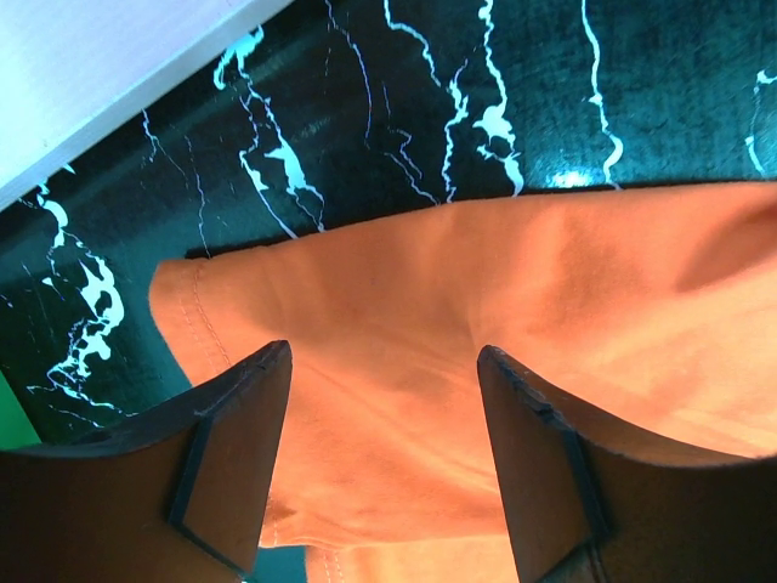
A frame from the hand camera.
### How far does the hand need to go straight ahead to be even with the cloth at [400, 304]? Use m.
Something like 0.016 meters.

